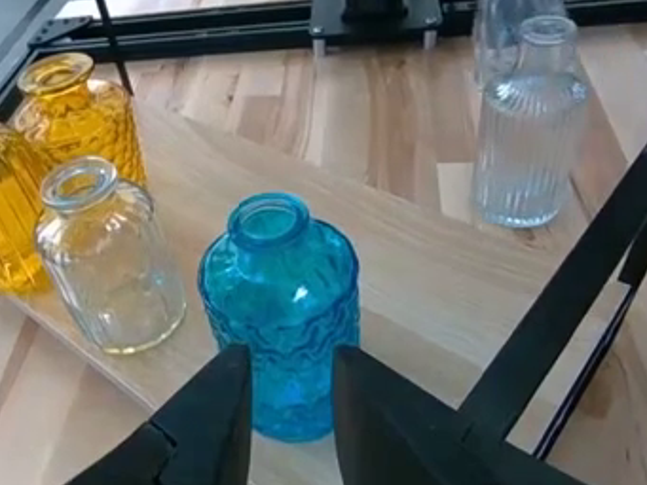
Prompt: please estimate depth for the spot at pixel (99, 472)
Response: The camera is 0.059 meters from the spot at pixel (99, 472).

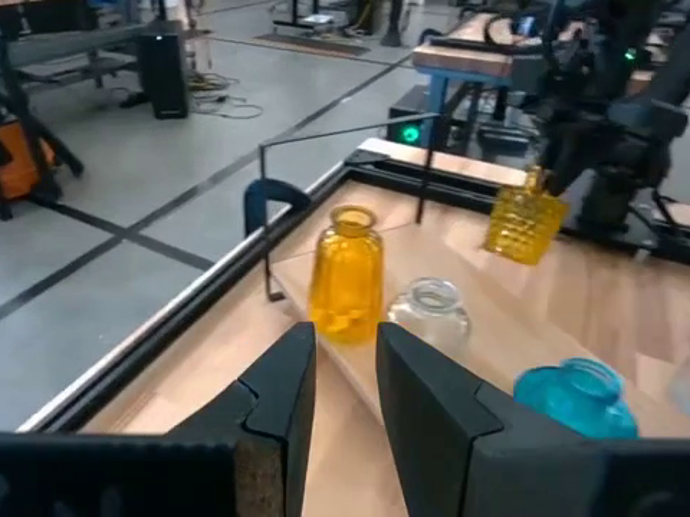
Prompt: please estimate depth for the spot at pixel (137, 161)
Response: The camera is 2.723 meters from the spot at pixel (137, 161).

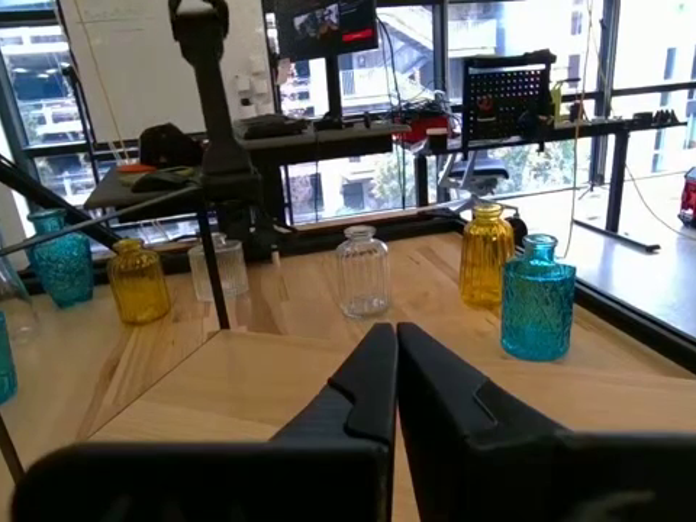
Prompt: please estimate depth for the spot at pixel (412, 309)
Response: The camera is 0.555 meters from the spot at pixel (412, 309).

